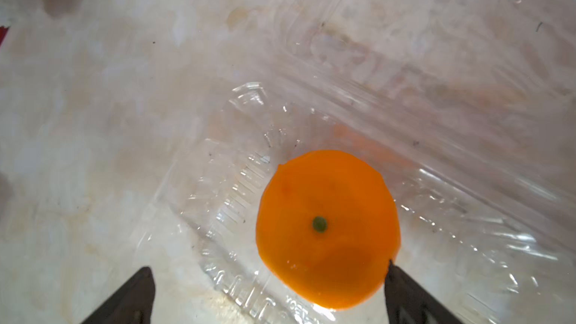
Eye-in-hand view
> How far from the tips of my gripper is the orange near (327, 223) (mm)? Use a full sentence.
From the end effector fingertips to the orange near (327, 223) it is 40 mm.
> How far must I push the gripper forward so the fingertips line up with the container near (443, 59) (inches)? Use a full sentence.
In the pointing direction, the distance still to close between the jaws and the container near (443, 59) is 4.3 in.
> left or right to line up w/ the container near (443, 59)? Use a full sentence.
Compared with the jaws, the container near (443, 59) is off to the right.
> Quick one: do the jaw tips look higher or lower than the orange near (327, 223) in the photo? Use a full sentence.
In the photo, the jaw tips appear lower than the orange near (327, 223).
